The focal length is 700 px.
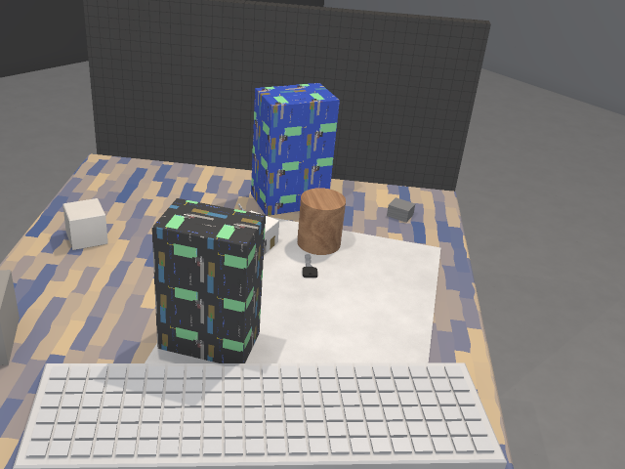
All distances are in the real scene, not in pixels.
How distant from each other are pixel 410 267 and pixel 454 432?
0.955ft

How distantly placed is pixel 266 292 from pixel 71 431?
0.29 m

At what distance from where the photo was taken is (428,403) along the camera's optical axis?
688 millimetres

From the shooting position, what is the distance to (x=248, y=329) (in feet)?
2.35

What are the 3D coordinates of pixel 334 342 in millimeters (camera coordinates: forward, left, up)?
(774, -24, -119)

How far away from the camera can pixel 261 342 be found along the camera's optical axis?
0.76m

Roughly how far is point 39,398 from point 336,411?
0.925 feet

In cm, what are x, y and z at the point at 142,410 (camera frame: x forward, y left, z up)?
(64.9, 16.0, -16.6)

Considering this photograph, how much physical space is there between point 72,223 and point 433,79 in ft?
1.89

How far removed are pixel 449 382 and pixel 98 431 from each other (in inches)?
13.68

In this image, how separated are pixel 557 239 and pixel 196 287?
2.09 metres

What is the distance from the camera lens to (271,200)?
0.99 meters

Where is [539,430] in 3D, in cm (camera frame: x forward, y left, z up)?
(174.6, -55.4, -47.9)

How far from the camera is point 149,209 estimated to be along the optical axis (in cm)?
98.8

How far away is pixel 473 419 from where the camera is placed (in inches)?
26.64

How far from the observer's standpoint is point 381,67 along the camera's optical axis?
1.08m

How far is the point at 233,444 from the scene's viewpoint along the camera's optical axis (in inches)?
24.50

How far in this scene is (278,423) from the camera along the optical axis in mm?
648
